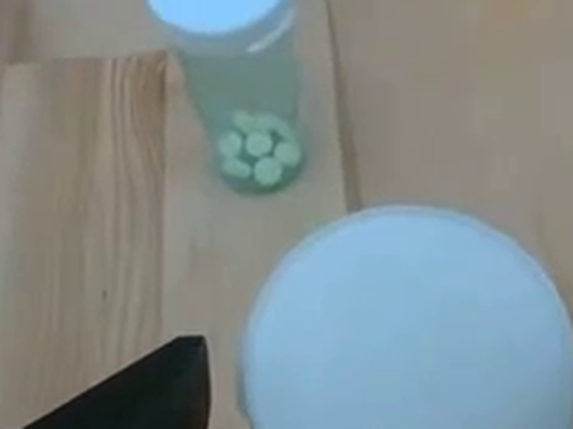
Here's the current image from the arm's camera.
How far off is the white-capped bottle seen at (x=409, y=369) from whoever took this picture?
It's about 10.3 cm away.

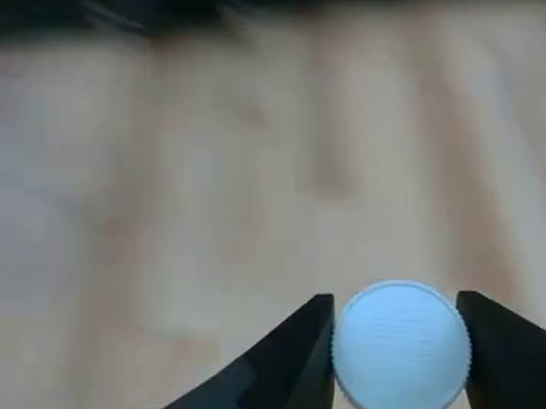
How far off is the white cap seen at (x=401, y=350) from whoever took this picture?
It's about 8.8 cm away.

